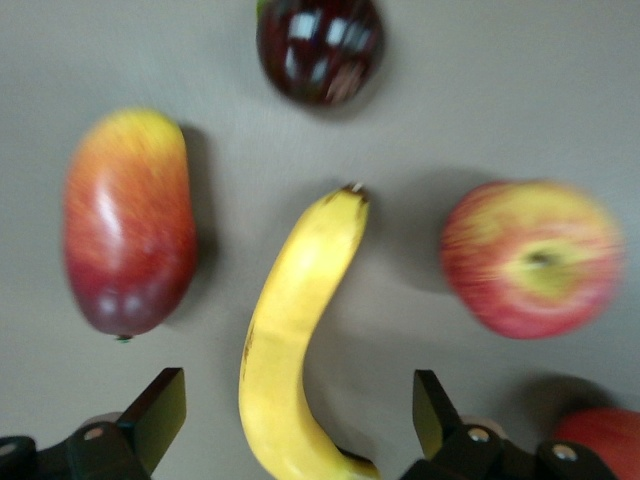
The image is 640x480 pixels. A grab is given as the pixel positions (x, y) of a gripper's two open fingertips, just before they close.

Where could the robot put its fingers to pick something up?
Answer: [[463, 329], [567, 169]]

